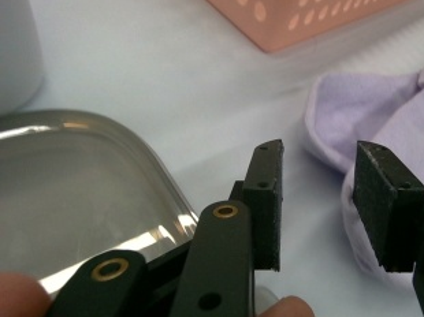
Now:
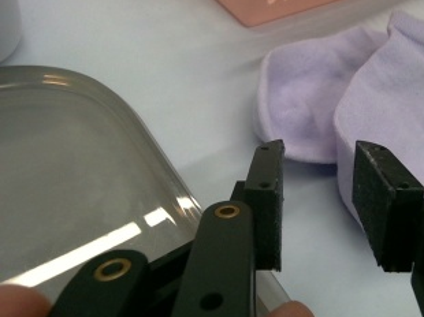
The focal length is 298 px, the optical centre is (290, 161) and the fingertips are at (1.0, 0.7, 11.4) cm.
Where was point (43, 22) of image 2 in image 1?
[64, 61]
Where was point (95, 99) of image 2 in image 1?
[113, 140]
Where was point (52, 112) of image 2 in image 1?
[69, 155]
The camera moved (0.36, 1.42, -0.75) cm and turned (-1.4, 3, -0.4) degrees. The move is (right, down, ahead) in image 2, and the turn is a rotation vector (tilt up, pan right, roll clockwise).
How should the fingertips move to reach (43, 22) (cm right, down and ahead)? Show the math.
Same point in image 1: (64, 61)
Lens distortion: small
Without the rotation = (64, 61) rotated by (1.4, -3, 0.4) degrees = (37, 47)
Parallax in y = 47 − 22 = 25 px
Pixels from centre = 47 − 161 = -114 px
Depth = (focal length × move down − pixels from centre × move ahead) ÷ parallax = (298 × 1.42 − (-114) × (-0.75)) ÷ 25 = (423.16 − 85.5) ÷ 25 = 337.66 ÷ 25 = 13.5 cm
Right of the camera ≈ -11.3 cm
Down from the camera ≈ -6.4 cm
From the fingertips = (right, down, depth) − fingertips = (-11.3, -6.4, 13.5) − (1.0, 0.7, 11.4) = (-12.3, -7.1, 2.1) cm
Is that point where the fingertips would close? no
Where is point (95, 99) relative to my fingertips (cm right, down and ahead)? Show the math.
Same point in image 1: (113, 140)
Lens distortion: small
Without the rotation = (113, 140) rotated by (1.4, -3, 0.4) degrees = (91, 131)
Parallax in y = 131 − 99 = 32 px
Pixels from centre = 131 − 161 = -30 px
Depth = (focal length × move down − pixels from centre × move ahead) ÷ parallax = (298 × 1.42 − (-30) × (-0.75)) ÷ 32 = (423.16 − 22.5) ÷ 32 = 400.66 ÷ 32 = 12.5 cm
Right of the camera = (x − centre x) × depth ÷ focal length = (95 − 290) × 12.5 ÷ 298 = -8.2 cm
Down from the camera = (y − centre y) × depth ÷ focal length = (99 − 161) × 12.5 ÷ 298 = -2.6 cm
From the fingertips = (right, down, depth) − fingertips = (-8.2, -2.6, 12.5) − (1.0, 0.7, 11.4) = (-9.2, -3.3, 1.1) cm
Is that point where the fingertips would close? no
